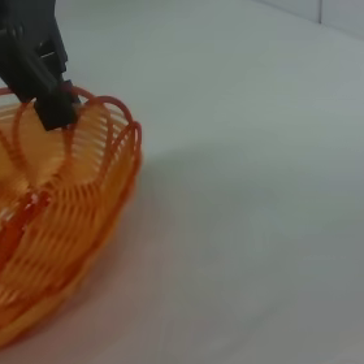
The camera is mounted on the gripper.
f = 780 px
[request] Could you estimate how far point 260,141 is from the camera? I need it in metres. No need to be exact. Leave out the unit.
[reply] 0.46
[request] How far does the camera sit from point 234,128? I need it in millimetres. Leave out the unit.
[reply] 475
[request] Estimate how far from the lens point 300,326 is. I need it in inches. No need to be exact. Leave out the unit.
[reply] 13
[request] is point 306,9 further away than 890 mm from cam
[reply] no
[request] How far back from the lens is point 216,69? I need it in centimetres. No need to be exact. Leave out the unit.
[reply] 55
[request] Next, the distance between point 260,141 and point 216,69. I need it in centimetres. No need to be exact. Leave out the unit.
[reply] 11
